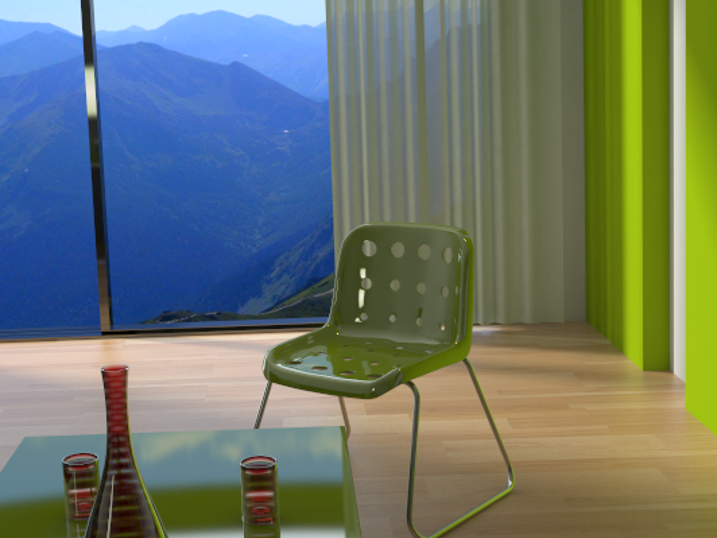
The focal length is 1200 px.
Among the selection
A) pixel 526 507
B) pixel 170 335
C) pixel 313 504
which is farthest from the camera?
pixel 170 335

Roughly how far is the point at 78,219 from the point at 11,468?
9.00 metres

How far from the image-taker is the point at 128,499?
2058 millimetres

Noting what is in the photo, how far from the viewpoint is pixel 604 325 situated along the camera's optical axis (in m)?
5.32

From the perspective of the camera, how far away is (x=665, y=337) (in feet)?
15.6

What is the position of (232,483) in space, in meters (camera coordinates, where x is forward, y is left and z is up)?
(2.63, 0.28, -0.47)

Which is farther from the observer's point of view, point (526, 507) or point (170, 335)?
point (170, 335)

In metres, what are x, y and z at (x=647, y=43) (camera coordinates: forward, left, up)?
(4.55, -1.07, 0.84)

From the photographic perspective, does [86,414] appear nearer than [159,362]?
Yes

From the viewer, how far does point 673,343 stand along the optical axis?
471 cm

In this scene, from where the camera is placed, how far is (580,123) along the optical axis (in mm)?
5485

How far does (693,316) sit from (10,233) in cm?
849

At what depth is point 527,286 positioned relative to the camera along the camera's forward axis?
546 centimetres

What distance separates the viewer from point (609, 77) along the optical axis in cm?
501

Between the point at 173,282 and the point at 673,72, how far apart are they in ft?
25.8

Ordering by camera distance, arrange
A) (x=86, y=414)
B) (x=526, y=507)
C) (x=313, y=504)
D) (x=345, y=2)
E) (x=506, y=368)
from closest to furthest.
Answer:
(x=313, y=504) → (x=526, y=507) → (x=86, y=414) → (x=506, y=368) → (x=345, y=2)

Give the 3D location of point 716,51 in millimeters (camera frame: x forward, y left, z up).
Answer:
(3780, -1099, 672)

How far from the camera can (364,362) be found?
3.39 metres

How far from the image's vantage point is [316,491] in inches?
101

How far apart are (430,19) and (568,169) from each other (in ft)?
3.08

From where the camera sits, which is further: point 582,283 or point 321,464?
point 582,283

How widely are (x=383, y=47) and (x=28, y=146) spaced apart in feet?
22.5

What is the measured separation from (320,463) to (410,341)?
86 centimetres
